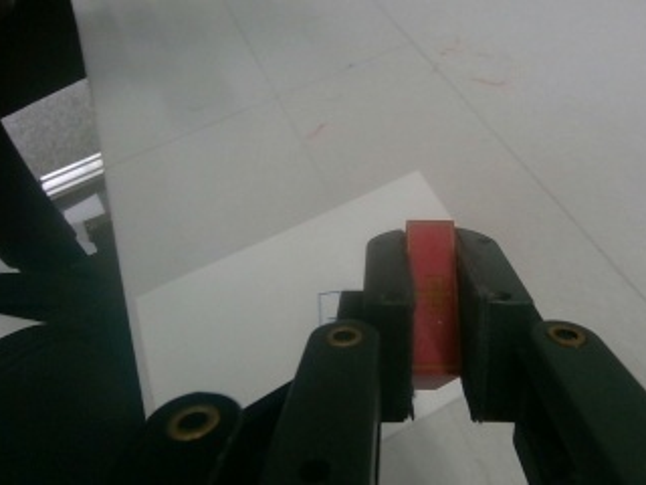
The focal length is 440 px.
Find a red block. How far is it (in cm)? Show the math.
Position in the image: (428, 235)
Opposite edges: (430, 220), (437, 387)
Apparent size = sqrt((437 - 430)^2 + (387 - 220)^2) = 167 px
Actual size: about 3.9 cm
Depth = focal length * actual size / apparent size = 440 * 3.9 / 167 = 10.3 cm
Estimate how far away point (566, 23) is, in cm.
27.3
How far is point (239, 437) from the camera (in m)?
0.057
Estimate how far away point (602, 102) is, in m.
0.235
